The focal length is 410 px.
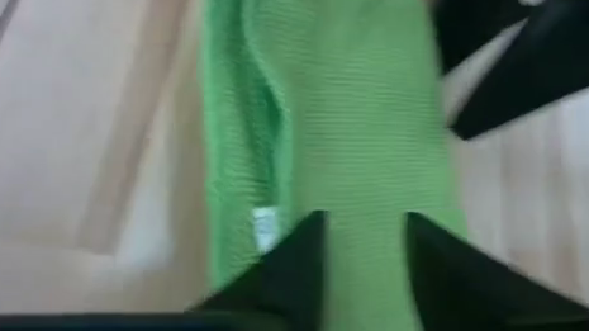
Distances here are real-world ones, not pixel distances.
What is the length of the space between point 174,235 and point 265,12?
0.266 feet

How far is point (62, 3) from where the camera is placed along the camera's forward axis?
12.8 cm

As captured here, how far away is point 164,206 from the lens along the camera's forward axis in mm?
129

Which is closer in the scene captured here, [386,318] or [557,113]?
[386,318]

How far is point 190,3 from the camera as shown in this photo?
0.485ft

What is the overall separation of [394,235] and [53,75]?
0.124 meters

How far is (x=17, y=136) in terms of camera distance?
0.377 ft

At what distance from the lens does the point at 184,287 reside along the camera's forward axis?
0.417 feet

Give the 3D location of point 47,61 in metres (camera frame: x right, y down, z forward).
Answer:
(-0.070, -0.030, 0.122)

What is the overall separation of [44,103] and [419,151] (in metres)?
0.131

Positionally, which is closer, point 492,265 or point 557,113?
point 492,265

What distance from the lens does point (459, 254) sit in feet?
0.252

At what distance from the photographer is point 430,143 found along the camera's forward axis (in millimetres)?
171

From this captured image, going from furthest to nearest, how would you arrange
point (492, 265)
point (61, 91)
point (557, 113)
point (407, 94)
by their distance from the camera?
point (557, 113), point (407, 94), point (61, 91), point (492, 265)

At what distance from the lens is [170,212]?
130 mm

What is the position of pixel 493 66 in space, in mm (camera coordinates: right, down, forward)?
(73, -36, 144)

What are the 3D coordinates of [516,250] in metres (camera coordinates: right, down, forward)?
(0.118, 0.045, 0.210)

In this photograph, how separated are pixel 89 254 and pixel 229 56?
0.239 feet

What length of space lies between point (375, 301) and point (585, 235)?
0.616 feet

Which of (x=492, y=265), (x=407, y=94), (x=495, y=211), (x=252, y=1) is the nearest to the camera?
(x=492, y=265)

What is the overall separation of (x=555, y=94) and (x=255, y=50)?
109mm

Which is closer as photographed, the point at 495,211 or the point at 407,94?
the point at 407,94

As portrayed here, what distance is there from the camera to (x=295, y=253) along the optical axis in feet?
0.262
